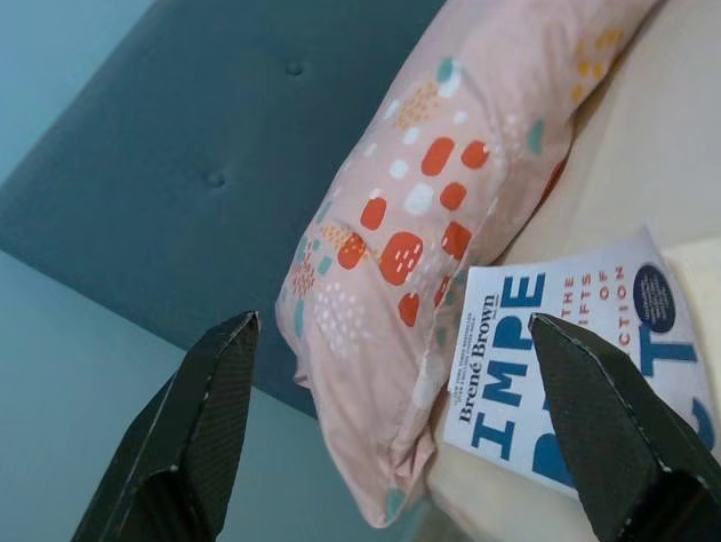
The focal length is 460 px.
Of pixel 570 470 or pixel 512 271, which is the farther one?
pixel 512 271

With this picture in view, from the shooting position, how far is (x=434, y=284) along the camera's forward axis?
1.329ft

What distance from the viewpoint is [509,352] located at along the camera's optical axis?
1.091ft

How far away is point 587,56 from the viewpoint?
424 mm

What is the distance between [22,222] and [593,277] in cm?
64.5

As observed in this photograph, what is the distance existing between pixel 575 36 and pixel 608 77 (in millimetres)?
64

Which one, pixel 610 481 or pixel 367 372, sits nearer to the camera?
pixel 610 481

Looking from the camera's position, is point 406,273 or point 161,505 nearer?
point 161,505

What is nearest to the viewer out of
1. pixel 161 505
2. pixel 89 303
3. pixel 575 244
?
pixel 161 505

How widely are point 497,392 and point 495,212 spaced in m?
0.164

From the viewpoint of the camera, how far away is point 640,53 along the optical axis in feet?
1.396

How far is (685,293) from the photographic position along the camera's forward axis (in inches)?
9.87

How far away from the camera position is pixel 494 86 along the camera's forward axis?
41.2cm

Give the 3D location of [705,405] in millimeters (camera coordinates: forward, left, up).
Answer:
(205, -153, -60)

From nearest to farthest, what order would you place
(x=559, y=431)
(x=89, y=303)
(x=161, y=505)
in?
(x=161, y=505) < (x=559, y=431) < (x=89, y=303)

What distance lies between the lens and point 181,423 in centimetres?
7.2

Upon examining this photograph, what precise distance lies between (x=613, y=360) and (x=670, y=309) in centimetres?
18.4

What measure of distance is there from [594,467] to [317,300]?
363 millimetres

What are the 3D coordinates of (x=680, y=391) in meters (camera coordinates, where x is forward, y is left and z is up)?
(0.217, -0.150, -0.056)

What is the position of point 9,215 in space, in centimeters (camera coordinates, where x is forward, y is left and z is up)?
(57.5, 43.8, 6.9)

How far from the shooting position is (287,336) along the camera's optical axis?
0.512 meters

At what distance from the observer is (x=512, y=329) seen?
0.338 m

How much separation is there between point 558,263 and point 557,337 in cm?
24.6
